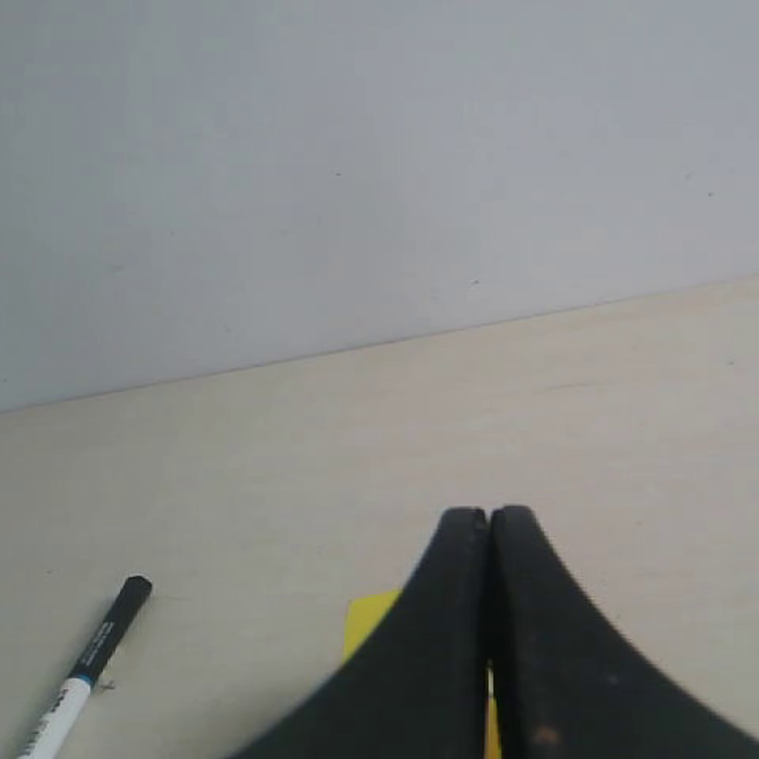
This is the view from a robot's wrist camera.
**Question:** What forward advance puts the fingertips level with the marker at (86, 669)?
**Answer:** Around 21.3 centimeters.

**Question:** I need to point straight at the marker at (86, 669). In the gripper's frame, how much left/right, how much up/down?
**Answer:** Left by 19.5 centimeters; down by 21.3 centimeters.

